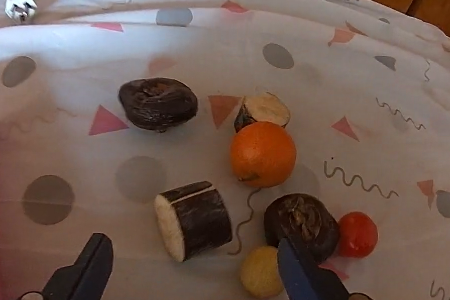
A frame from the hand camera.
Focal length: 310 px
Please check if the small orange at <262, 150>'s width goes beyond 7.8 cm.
nope
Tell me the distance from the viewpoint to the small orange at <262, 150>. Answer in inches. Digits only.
6.6
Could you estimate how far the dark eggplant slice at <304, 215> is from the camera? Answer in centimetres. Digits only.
15.8
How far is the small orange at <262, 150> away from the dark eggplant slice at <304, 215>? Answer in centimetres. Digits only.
4.3
